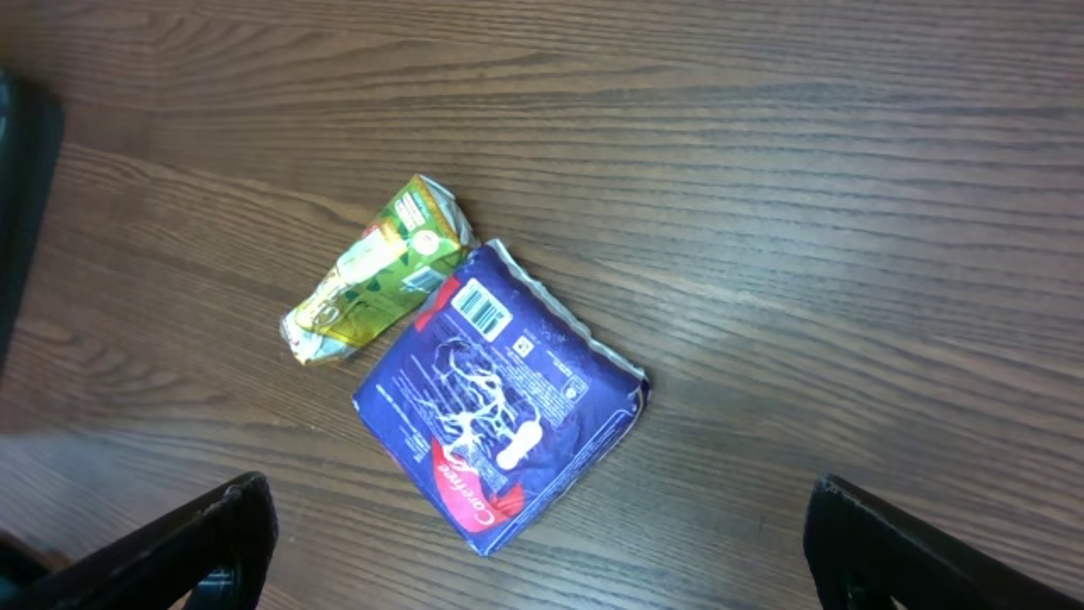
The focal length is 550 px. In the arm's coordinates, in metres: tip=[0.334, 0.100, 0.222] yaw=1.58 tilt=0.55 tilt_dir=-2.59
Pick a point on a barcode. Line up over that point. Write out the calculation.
Barcode: at (476, 304)
Going straight down, the gripper lands at: (661, 376)
Gap right in the picture ≈ -0.090 m
Gap up in the picture ≈ 0.041 m
Picture right, in the arm's axes = (cos(yaw), sin(yaw)) = (cos(1.58), sin(1.58)) = (-0.009, 1.000)
Picture up, in the arm's axes = (-sin(yaw), cos(yaw)) = (-1.000, -0.009)
Move = gap right × picture right + gap up × picture up = -0.090 × (-0.009, 1.000) + 0.041 × (-1.000, -0.009) = (-0.040, -0.090) m
New position = tip + move = (0.334, 0.100) + (-0.040, -0.090) = (0.294, 0.010) m
Length of the move = √((-0.040)² + (-0.090)²) = 0.098 m
Lined up to begin with (within 0.02 m)? 0.098 ≥ 0.02, so no
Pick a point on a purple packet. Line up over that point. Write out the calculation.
Purple packet: at (498, 399)
Going straight down, the gripper lands at: (661, 376)
Gap right in the picture ≈ -0.076 m
Gap up in the picture ≈ -0.008 m
Picture right, in the arm's axes = (cos(yaw), sin(yaw)) = (cos(1.58), sin(1.58)) = (-0.009, 1.000)
Picture up, in the arm's axes = (-sin(yaw), cos(yaw)) = (-1.000, -0.009)
Move = gap right × picture right + gap up × picture up = -0.076 × (-0.009, 1.000) + (-0.008) × (-1.000, -0.009) = (0.009, -0.076) m
New position = tip + move = (0.334, 0.100) + (0.009, -0.076) = (0.343, 0.024) m
Length of the move = √(0.009² + (-0.076)²) = 0.077 m
Lined up to begin with (within 0.02 m)? 0.077 ≥ 0.02, so no
